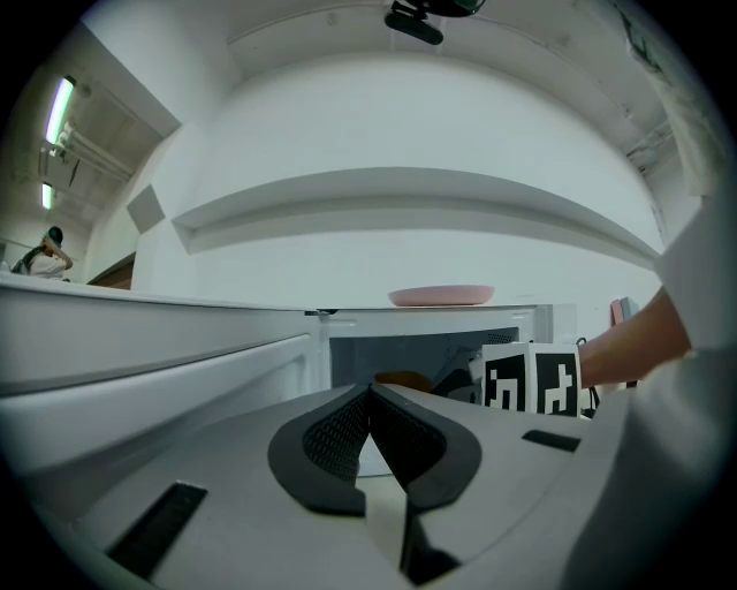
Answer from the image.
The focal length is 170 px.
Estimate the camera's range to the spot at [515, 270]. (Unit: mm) 600 mm
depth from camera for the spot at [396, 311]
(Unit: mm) 199 mm
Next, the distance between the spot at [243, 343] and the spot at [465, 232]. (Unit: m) 0.774 m
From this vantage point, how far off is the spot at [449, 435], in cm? 4.8 cm
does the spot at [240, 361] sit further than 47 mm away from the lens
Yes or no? Yes
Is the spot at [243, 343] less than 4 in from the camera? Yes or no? Yes
